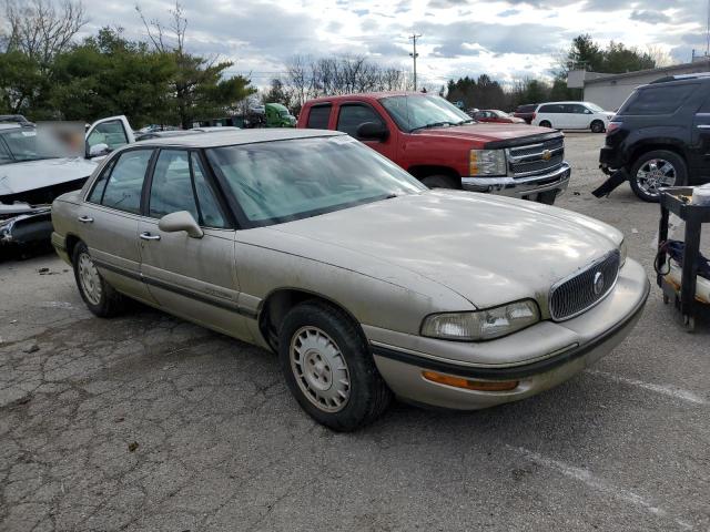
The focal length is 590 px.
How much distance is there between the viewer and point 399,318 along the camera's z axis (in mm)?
2637

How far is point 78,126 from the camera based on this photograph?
9.56 metres

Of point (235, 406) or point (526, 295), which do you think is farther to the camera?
point (235, 406)

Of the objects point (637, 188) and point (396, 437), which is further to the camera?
point (637, 188)

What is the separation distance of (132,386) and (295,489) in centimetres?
169

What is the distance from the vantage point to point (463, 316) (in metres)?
2.54

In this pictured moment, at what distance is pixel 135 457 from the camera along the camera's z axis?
3.05 metres

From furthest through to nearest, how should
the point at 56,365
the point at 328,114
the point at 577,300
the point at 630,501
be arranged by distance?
the point at 328,114, the point at 56,365, the point at 577,300, the point at 630,501

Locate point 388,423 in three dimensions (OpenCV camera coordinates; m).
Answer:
(0.18, 0.85, 3.17)

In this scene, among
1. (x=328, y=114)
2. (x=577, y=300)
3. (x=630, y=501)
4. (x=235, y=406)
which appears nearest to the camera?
(x=630, y=501)

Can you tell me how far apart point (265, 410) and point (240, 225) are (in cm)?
109

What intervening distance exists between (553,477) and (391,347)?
923 mm

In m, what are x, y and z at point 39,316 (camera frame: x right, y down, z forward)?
(-2.92, 0.47, 5.47)

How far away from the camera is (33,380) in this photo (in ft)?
13.4

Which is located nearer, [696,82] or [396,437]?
[396,437]

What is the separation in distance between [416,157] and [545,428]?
4782 millimetres

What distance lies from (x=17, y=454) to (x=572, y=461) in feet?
9.32

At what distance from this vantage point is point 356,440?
304 cm

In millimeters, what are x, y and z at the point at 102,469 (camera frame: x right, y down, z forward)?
(-1263, 1019, 2961)

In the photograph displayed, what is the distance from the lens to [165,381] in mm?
3910

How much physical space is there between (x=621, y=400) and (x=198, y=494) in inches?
89.1

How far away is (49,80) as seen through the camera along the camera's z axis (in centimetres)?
2303

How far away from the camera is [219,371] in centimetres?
399
